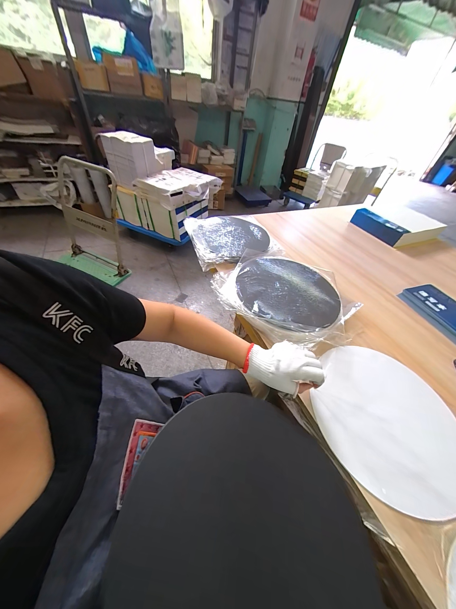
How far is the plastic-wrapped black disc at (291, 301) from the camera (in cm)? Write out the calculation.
Opposite edges: (220, 291), (345, 332)
Physical size: about 39.4 cm
Apparent size = sqrt((345 - 220)^2 + (332 - 291)^2) = 132 px
Focal length: about 200 px
Depth = focal length * physical size / apparent size = 200 * 39.4 / 132 = 59.7 cm
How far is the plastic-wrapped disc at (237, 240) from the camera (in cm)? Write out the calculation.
Opposite edges: (194, 249), (266, 230)
Physical size: about 29.6 cm
Apparent size = sqrt((266 - 194)^2 + (249 - 230)^2) = 74 px
Depth = focal length * physical size / apparent size = 200 * 29.6 / 74 = 80.0 cm
